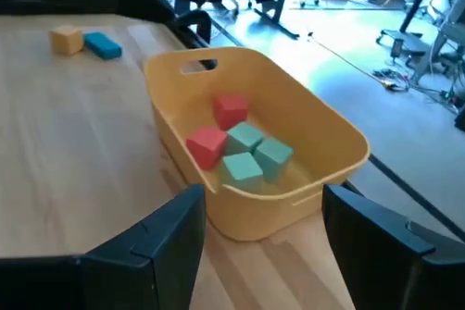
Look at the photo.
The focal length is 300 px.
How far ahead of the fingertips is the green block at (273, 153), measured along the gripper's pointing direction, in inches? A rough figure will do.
7 in

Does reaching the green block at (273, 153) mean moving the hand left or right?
Right

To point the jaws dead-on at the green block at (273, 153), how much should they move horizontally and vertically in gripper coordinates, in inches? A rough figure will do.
Right 1 in and down 2 in

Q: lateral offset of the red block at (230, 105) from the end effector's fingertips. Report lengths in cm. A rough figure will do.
Left 2 cm

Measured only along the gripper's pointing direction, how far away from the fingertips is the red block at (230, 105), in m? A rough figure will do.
0.25 m

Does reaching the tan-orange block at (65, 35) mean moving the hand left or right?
Left

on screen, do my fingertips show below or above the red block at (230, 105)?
Below

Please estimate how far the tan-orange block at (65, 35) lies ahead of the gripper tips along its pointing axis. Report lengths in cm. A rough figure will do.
34 cm

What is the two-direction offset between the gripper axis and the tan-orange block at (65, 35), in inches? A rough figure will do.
Left 10 in and up 2 in

